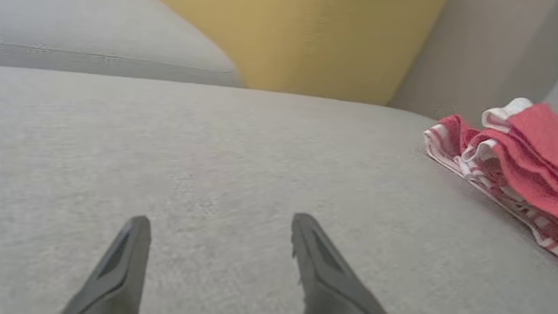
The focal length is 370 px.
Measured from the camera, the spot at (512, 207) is 0.323 meters away.
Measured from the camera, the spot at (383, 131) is 0.396 meters away.
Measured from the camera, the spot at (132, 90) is 0.266 meters away.
